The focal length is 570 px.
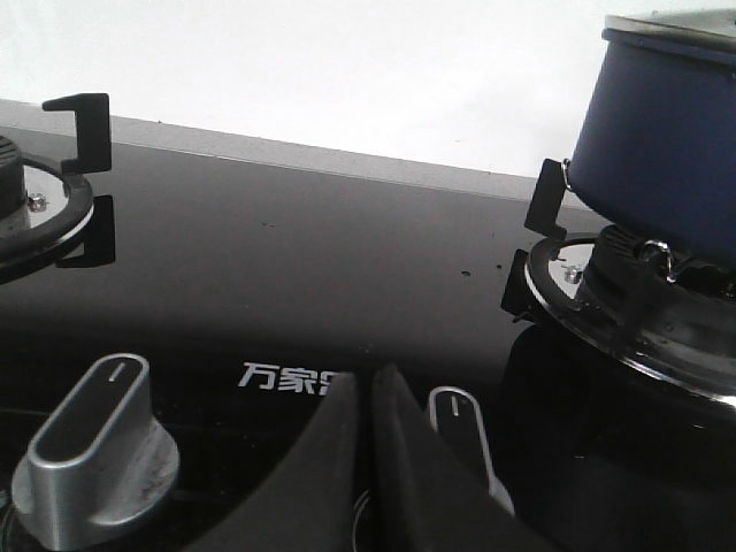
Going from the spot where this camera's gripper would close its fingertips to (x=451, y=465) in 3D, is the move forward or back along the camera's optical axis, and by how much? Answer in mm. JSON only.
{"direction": "back", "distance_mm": 36}

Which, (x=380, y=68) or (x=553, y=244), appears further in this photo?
(x=380, y=68)

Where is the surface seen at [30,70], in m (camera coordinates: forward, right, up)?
(0.507, -0.300, 0.162)

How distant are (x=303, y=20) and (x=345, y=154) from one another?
123mm

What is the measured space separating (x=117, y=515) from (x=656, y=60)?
0.261 metres

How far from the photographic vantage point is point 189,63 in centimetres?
51.2

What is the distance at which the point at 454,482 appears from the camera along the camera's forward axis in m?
0.075

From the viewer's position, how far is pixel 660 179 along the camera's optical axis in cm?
25.3

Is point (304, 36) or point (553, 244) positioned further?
point (304, 36)

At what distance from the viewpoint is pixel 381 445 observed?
0.301 ft

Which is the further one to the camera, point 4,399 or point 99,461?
point 4,399

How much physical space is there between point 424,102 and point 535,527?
16.60 inches

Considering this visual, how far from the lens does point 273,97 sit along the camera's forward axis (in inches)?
20.82

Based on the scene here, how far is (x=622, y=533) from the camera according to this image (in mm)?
188

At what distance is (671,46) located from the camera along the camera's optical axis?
23.9 cm

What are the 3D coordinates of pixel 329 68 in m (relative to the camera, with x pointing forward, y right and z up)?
(0.520, -0.036, 0.169)

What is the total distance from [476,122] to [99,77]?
1.142 feet

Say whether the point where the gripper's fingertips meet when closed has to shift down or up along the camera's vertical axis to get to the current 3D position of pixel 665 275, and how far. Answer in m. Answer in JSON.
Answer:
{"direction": "up", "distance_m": 0.023}

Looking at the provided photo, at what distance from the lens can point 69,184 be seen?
0.339 meters

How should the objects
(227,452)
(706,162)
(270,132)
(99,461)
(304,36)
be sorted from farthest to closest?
(270,132)
(304,36)
(706,162)
(227,452)
(99,461)

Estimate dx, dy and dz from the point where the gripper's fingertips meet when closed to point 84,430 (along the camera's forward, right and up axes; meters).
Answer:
(0.021, -0.068, -0.010)

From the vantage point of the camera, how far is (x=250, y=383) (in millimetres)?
220

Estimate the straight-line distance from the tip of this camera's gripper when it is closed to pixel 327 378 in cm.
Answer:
11.6

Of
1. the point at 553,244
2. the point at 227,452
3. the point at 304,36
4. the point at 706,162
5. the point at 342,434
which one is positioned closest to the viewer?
the point at 342,434

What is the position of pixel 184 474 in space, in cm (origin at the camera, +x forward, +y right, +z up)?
(17.6, -5.7, -6.8)

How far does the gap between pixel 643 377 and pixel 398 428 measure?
217 mm

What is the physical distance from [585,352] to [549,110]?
0.330 m
